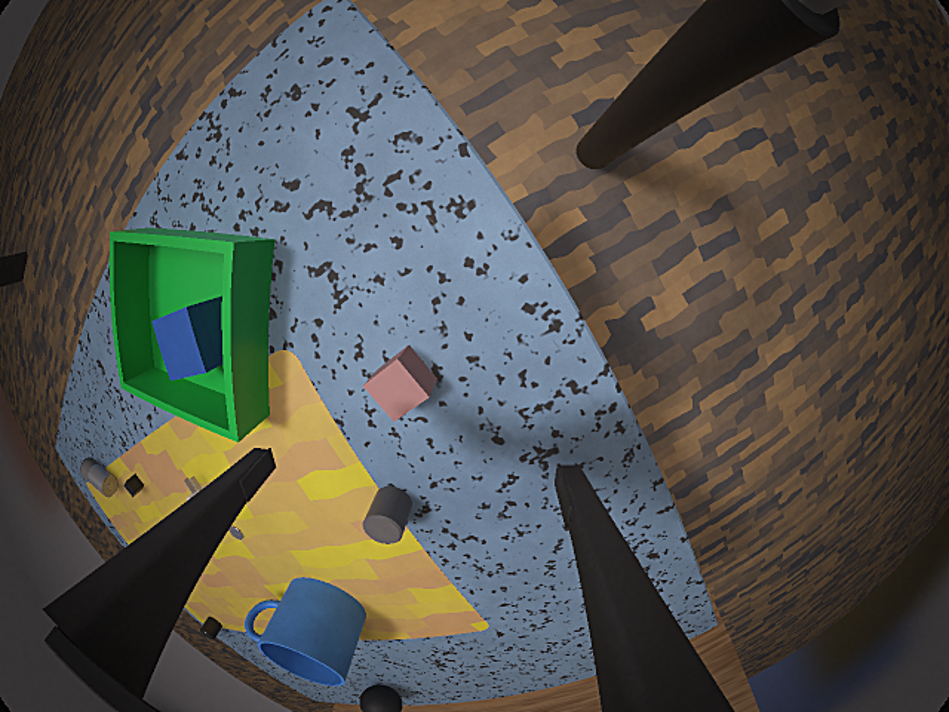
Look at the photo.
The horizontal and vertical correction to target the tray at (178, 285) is 20.1 centimetres left and 5.7 centimetres up.
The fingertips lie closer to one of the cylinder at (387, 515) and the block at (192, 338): the cylinder.
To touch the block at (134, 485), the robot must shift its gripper 38.2 centimetres left, 16.1 centimetres down and 10.8 centimetres forward.
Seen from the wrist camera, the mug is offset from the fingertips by 12.6 centimetres left.
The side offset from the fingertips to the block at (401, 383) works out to 1.8 centimetres left.
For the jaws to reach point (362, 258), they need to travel 4.4 centimetres left, 6.2 centimetres up and 10.8 centimetres forward.
